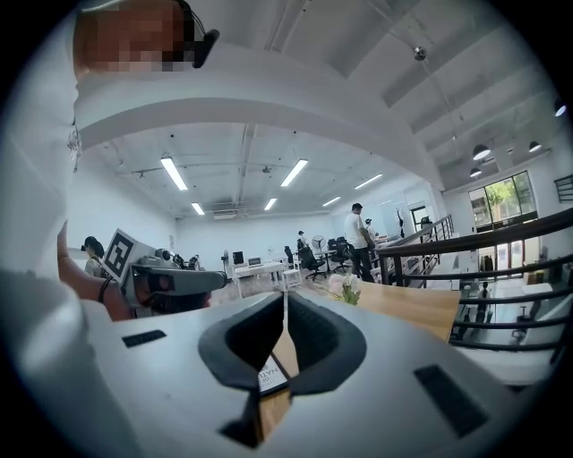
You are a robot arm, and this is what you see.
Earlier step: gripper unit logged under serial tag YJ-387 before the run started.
[request] how far away is the spot at x=255, y=212 from the camera in this shot
[reply] Roughly 5.72 m
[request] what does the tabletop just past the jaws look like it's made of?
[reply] It looks like light-coloured wood, or a wood-look laminate.
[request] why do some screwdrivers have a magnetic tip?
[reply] The magnet holds steel screws on the tip so they don't fall off while you line them up.
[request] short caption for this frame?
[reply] Fisheye gripper view of a bright open workspace
[request] The spot at x=346, y=292 is how far from the flowers near x=340, y=284?
[reply] Roughly 0.04 m
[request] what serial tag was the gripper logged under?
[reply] The gripper was logged under serial tag YJ-387.
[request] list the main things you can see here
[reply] Black gripper jaws, a table with white flowers, a dark railing, desks, office chairs, ceiling lights and a few people.
